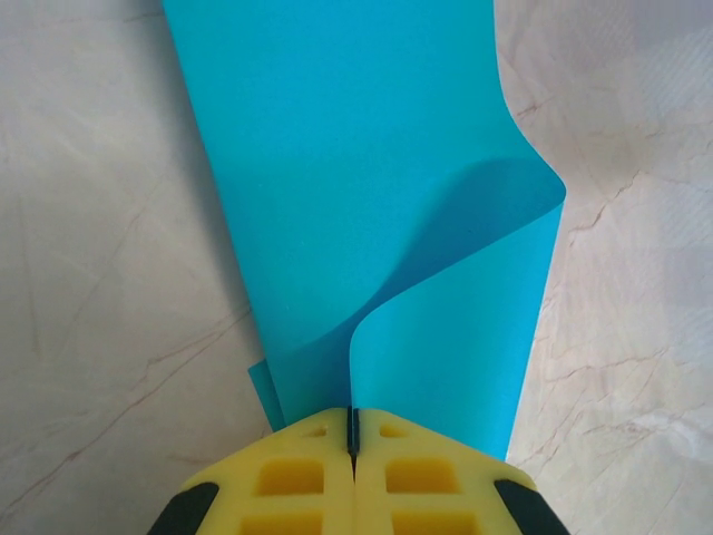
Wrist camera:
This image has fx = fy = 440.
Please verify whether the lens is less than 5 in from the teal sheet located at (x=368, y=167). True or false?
True

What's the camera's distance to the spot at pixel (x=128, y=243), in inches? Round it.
About 3 in.

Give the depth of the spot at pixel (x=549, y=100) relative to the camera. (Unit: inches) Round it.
Looks like 6 in.

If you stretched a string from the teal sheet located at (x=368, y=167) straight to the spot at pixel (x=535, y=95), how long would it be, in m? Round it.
Around 0.08 m, point to point.

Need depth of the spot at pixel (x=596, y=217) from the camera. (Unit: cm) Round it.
Looks like 17 cm.

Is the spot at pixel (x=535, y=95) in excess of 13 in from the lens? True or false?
False

